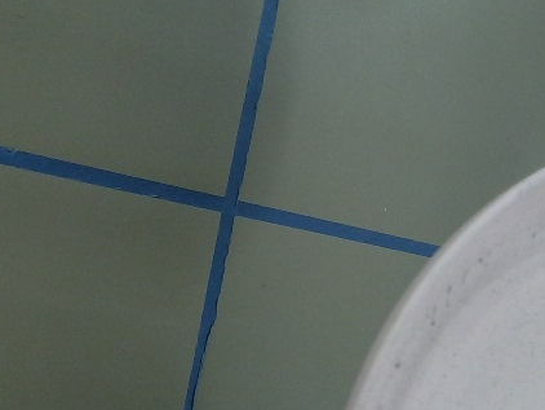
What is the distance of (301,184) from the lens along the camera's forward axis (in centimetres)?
41.3

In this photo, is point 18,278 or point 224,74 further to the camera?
point 224,74

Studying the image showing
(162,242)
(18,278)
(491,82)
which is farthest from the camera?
(491,82)

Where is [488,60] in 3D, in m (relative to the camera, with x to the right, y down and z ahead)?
(0.167, -0.111, 0.470)

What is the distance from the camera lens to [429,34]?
45.1cm

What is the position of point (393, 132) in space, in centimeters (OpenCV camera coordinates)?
(8.7, -5.2, 43.9)

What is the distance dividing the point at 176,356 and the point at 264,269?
0.081m

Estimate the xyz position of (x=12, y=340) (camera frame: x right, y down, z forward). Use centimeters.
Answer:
(-15.1, 7.9, 34.7)

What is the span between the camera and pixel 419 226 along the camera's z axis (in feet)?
1.467

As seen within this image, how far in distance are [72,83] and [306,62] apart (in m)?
0.153

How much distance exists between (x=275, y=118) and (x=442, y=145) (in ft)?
0.442

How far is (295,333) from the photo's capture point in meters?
0.411

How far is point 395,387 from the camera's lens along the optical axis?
16.8 centimetres

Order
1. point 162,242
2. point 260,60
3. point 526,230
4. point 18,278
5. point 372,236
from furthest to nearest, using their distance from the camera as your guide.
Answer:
point 372,236
point 260,60
point 162,242
point 18,278
point 526,230

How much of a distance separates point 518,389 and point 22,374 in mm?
279

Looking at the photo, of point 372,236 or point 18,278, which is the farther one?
point 372,236

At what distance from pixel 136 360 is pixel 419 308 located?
25.3 centimetres

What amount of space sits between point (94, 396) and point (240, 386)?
0.094 metres

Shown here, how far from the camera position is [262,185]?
1.323 feet

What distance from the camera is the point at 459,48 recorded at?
1.510 feet

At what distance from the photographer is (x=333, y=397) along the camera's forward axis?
421 mm

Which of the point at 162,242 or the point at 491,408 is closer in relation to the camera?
the point at 491,408

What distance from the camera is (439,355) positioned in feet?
0.590
